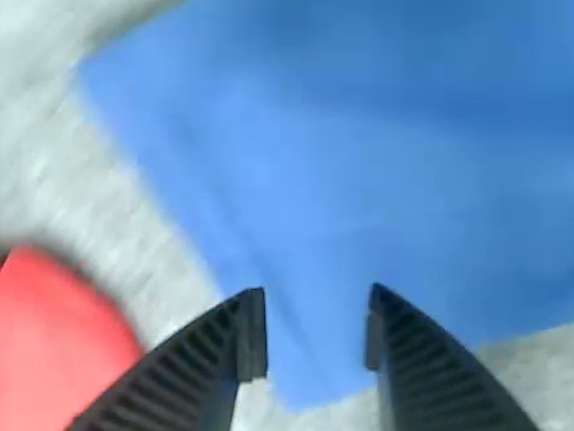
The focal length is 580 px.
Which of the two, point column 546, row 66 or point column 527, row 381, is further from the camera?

Point column 527, row 381

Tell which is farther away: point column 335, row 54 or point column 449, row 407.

Point column 335, row 54

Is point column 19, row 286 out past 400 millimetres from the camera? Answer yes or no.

No

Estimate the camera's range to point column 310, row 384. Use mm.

233 millimetres

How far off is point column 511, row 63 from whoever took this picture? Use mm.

182 millimetres

